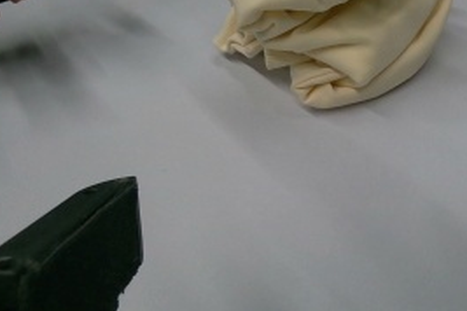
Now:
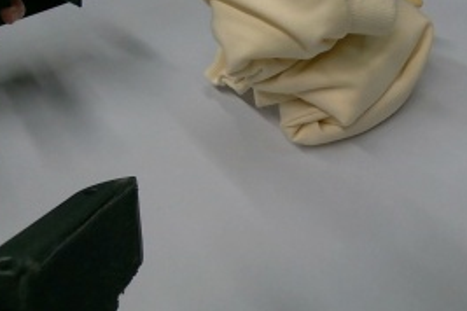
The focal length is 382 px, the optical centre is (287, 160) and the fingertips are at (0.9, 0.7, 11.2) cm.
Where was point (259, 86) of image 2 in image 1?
[271, 44]
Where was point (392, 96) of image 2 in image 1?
[409, 59]
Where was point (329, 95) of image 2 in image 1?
[343, 52]
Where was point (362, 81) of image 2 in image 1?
[379, 37]
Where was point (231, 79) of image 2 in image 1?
[241, 42]
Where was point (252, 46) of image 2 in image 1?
out of view
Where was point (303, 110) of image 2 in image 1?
[316, 71]
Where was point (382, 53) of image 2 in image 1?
[399, 11]
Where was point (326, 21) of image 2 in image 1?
out of view
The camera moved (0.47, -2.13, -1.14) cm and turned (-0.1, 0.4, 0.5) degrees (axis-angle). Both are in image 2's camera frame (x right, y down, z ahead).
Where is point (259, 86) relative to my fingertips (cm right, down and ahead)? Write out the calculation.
Same point in image 1: (271, 44)
Lens distortion: small
Without the rotation = (271, 44) rotated by (0.1, -0.4, -0.5) degrees = (267, 43)
Disparity in y = 43 - 86 = -43 px
Pixels from centre = 43 - 160 = -117 px
Depth = (focal length · move down - pixels from centre · move ahead) / disparity = (382 · (-2.13) - (-117) · (-1.14)) / (-43) = (-813.66 - 133.38) / (-43) = -947.04 / (-43) = 22.0 cm
Right of the camera = (x - centre x) · depth / focal length = (259 - 287) · 22.0 / 382 = -1.6 cm
Down from the camera = (y - centre y) · depth / focal length = (86 - 160) · 22.0 / 382 = -4.3 cm
From the fingertips = (right, down, depth) - fingertips = (-1.6, -4.3, 22.0) - (0.9, 0.7, 11.2) = (-2.5, -5.0, 10.8) cm
Would closing now pinch that exact spot? no
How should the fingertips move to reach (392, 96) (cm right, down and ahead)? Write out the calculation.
Same point in image 1: (409, 59)
Lens distortion: small
Without the rotation = (409, 59) rotated by (0.1, -0.4, -0.5) degrees = (405, 57)
Disparity in y = 57 - 96 = -39 px
Pixels from centre = 57 - 160 = -103 px
Depth = (focal length · move down - pixels from centre · move ahead) / disparity = (382 · (-2.13) - (-103) · (-1.14)) / (-39) = (-813.66 - 117.42) / (-39) = -931.08 / (-39) = 23.9 cm
Right of the camera = (x - centre x) · depth / focal length = (392 - 287) · 23.9 / 382 = 6.6 cm
Down from the camera = (y - centre y) · depth / focal length = (96 - 160) · 23.9 / 382 = -4.0 cm
From the fingertips = (right, down, depth) - fingertips = (6.6, -4.0, 23.9) - (0.9, 0.7, 11.2) = (5.7, -4.7, 12.7) cm
Would closing now pinch that exact spot? no
